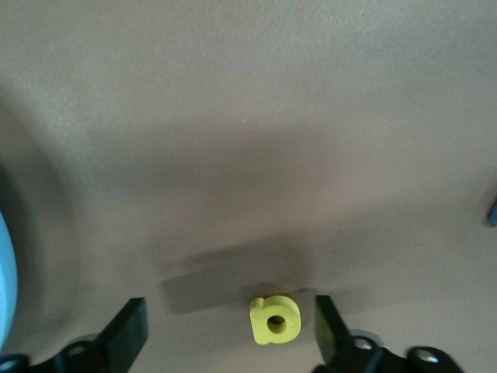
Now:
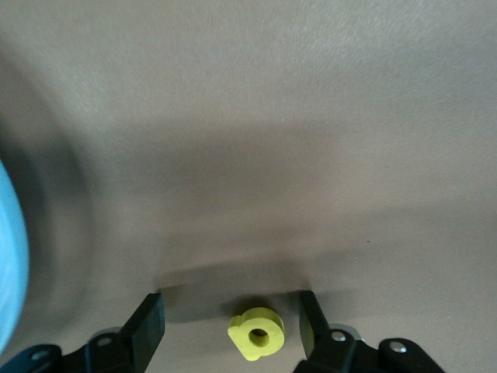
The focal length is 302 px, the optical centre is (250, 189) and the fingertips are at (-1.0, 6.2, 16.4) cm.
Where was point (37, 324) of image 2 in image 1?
[32, 330]
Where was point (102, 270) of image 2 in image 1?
[90, 275]
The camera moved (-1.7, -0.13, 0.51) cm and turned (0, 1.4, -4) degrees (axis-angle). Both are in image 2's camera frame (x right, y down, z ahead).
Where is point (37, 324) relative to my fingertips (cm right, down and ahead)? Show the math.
Same point in image 1: (32, 330)
Lens distortion: small
Without the rotation = (32, 330) rotated by (0, -1.4, 4) degrees = (11, 317)
Shift in x = 11 - 37 = -26 px
Pixels from centre = 11 - 250 = -239 px
Depth = (focal length · move right - pixels from centre · move ahead) / shift = (302 · (-1.7) - (-239) · 0.51) / (-26) = (-513.4 - (-121.89)) / (-26) = -391.51 / (-26) = 15.1 cm
Right of the camera ≈ -10.8 cm
Down from the camera ≈ 6.8 cm
From the fingertips = (right, down, depth) - fingertips = (-10.8, 6.8, 15.1) - (-1.0, 6.2, 16.4) = (-9.8, 0.6, -1.3) cm
Is that point where the fingertips would close? no
